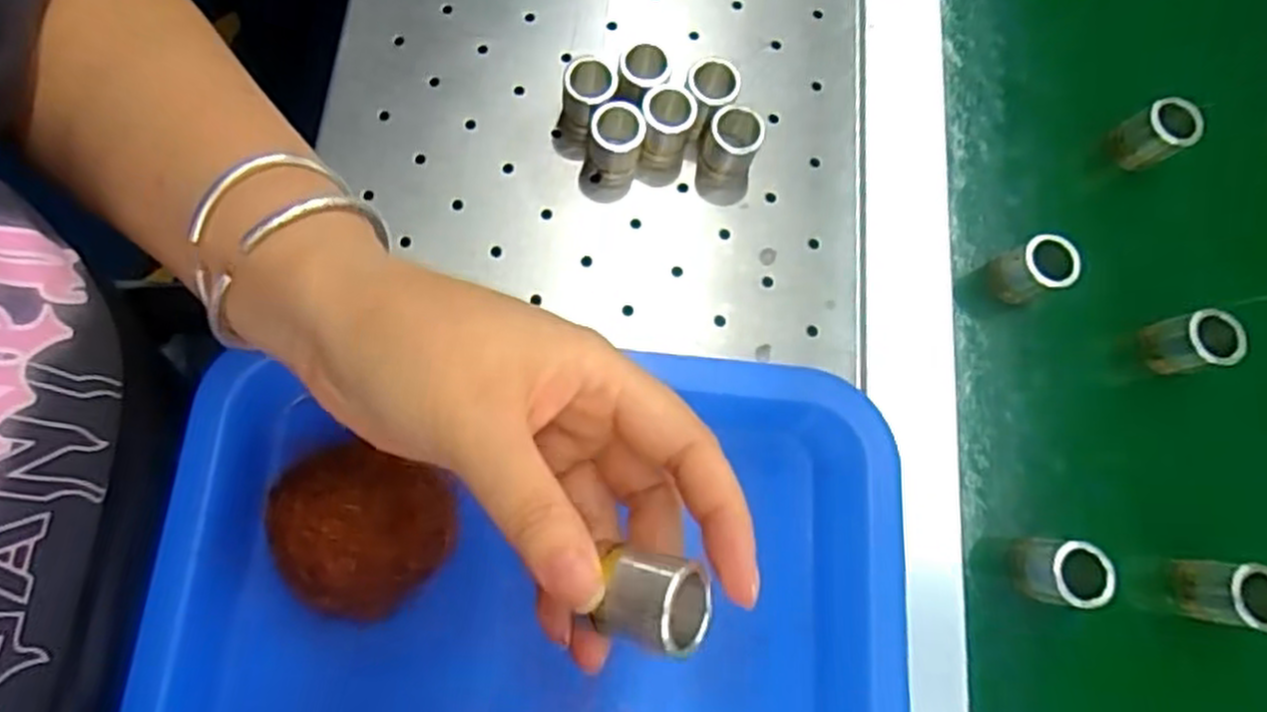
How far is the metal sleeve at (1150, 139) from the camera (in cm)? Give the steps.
Opposite edges: (1108, 157), (1203, 112)
Actual size ≈ 4.8 cm
Size in the image = √((1203 − 1108)² + (157 − 112)²) = 105 px
Focal length ≈ 780 px
Depth = focal length × actual size ÷ size in the image = 780 × 4.8 ÷ 105 = 35.7 cm
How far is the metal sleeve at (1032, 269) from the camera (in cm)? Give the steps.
Opposite edges: (986, 284), (1080, 253)
Actual size ≈ 4.2 cm
Size in the image = √((1080 − 986)² + (284 − 253)²) = 99 px
Depth = focal length × actual size ÷ size in the image = 780 × 4.2 ÷ 99 = 33.1 cm
